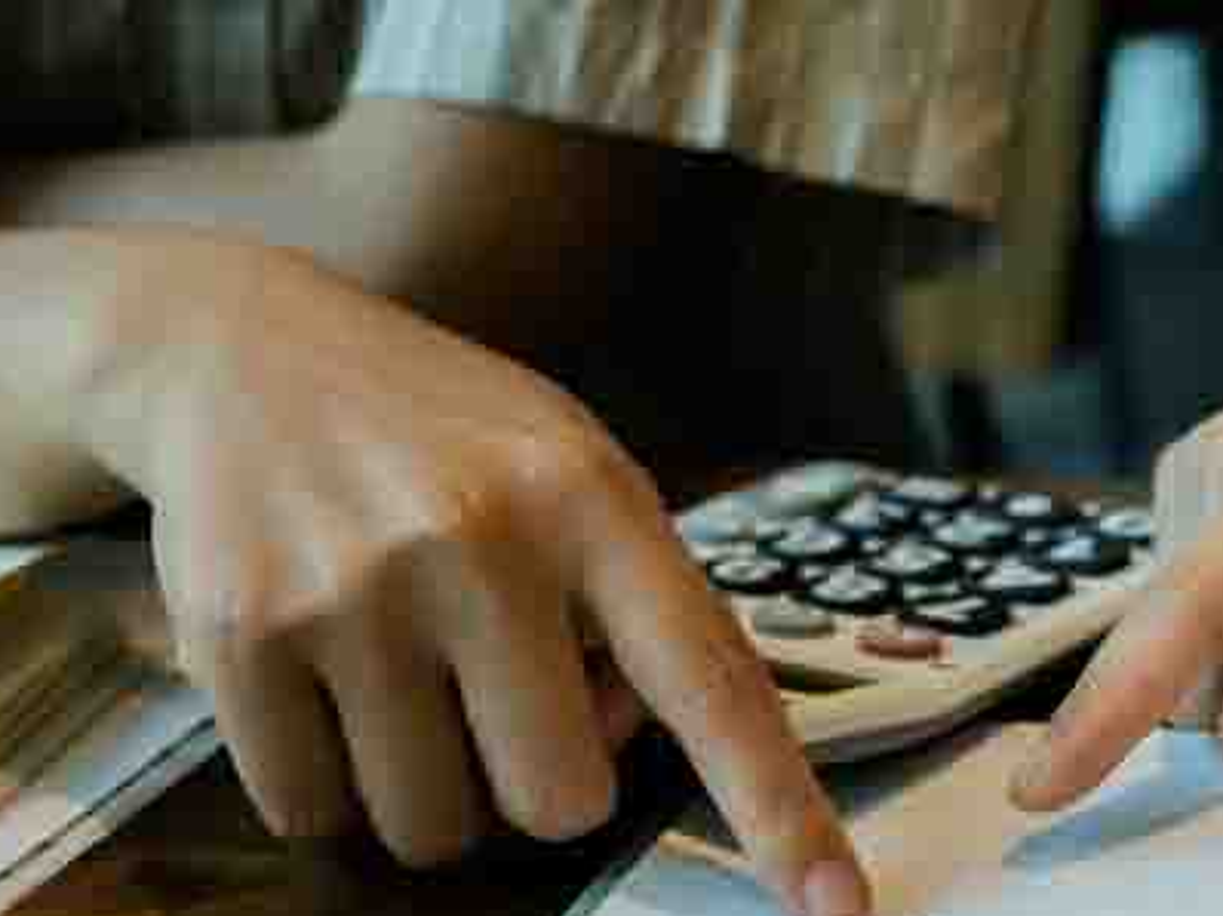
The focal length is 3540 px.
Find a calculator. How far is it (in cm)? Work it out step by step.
Location: (911, 591)
Edge pixels: (720, 591), (1144, 579)
Apparent size = sqrt((1144 - 720)**2 + (591 - 579)**2) = 424 px
Actual size ~ 8.2 cm
Distance from the camera = focal length * actual size / apparent size = 3540 * 8.2 / 424 = 68.5 cm
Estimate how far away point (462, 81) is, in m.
0.785
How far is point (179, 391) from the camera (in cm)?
61.2
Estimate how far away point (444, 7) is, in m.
0.781
